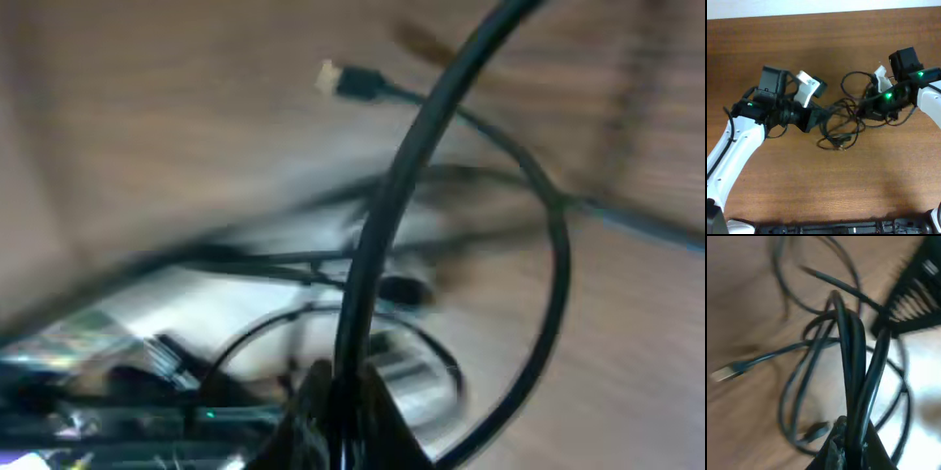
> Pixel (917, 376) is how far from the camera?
about 0.344 m
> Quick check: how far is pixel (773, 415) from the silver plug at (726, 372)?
about 0.066 m
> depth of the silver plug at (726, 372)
about 0.234 m
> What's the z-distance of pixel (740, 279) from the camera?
about 0.265 m
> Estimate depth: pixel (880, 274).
about 0.366 m
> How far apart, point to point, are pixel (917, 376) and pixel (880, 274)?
about 0.191 m
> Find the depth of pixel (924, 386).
about 0.344 m
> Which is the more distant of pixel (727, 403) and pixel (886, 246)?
pixel (886, 246)
